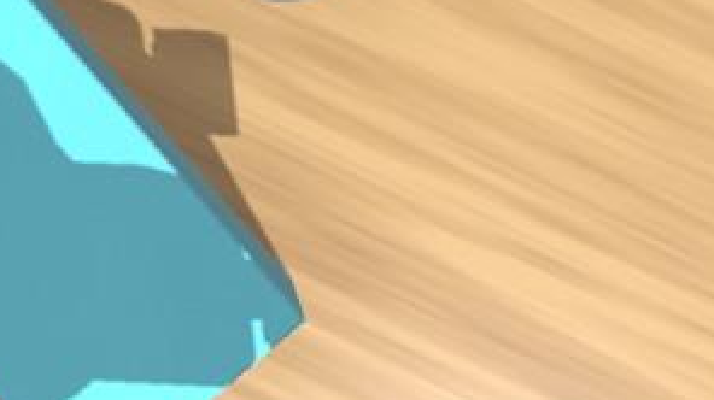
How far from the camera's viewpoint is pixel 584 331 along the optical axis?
0.237 m

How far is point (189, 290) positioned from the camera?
14.4 cm

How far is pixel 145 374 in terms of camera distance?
0.469 feet

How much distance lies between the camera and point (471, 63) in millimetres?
234

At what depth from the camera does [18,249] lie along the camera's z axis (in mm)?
140
